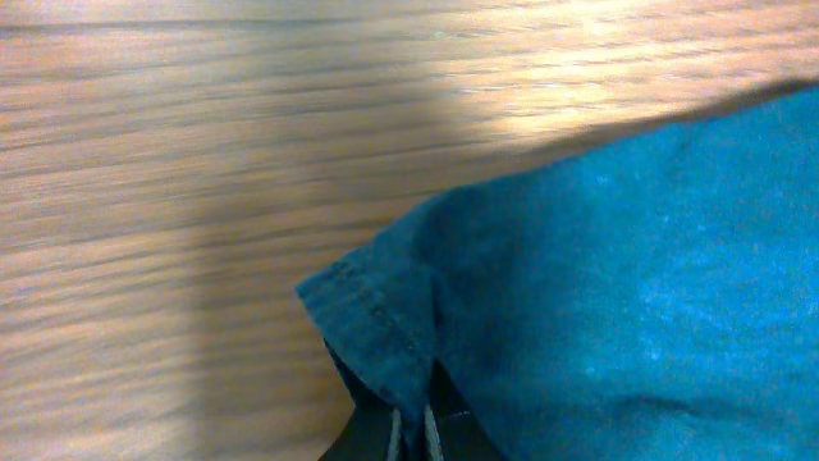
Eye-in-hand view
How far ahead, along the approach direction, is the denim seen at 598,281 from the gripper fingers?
Estimated 2.1 centimetres.

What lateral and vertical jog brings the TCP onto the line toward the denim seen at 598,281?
You'd go 4.9 centimetres right and 1.3 centimetres up.

